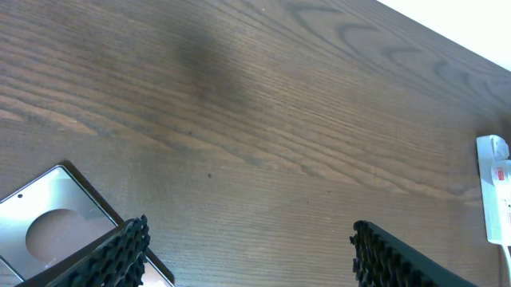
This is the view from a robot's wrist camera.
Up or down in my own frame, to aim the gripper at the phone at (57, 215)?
Down
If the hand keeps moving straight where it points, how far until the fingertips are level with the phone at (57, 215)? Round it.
10 cm
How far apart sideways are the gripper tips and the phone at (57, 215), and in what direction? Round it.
Left by 18 cm
